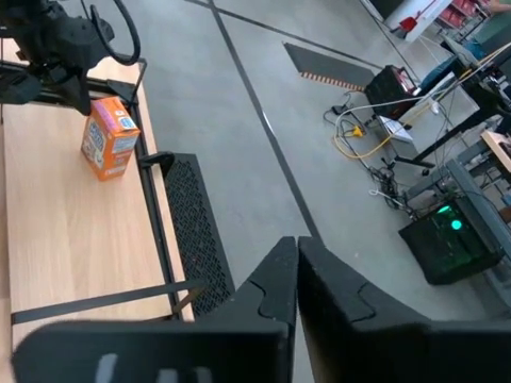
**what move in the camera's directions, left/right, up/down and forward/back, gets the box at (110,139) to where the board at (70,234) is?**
left by 56 millimeters, down by 140 millimeters, back by 5 millimeters

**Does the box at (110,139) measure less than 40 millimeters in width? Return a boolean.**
false

